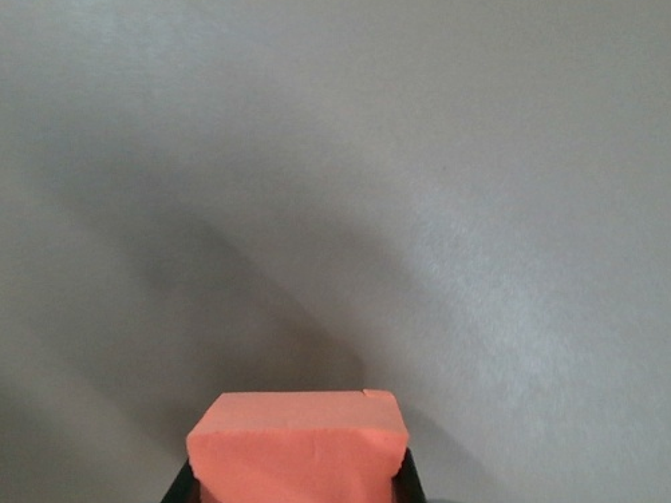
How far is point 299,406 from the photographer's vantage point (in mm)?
157

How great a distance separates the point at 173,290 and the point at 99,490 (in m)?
0.093

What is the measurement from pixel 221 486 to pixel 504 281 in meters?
0.131

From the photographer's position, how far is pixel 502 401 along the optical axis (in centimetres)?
20.5

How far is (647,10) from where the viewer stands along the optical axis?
0.671 ft

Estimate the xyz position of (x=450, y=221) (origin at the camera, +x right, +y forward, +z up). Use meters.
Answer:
(0.046, 0.208, 0.012)

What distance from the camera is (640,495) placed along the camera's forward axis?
0.201 metres

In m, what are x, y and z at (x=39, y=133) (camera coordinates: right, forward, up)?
(-0.125, 0.220, 0.050)

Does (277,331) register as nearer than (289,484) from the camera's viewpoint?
No

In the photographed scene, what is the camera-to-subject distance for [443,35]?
210 mm

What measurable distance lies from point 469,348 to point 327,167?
0.304 ft

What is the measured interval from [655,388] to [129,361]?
0.706 feet

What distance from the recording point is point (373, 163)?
0.691 ft

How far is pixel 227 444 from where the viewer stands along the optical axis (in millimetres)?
134

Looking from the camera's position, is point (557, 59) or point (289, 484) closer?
point (289, 484)

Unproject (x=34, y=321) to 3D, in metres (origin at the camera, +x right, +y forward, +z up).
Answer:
(-0.129, 0.219, -0.030)

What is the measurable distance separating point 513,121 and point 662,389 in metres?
0.122

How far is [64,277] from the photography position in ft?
0.717

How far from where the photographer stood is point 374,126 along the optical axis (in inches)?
8.30

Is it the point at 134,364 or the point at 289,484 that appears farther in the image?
the point at 134,364

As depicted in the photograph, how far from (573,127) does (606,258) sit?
0.053 m
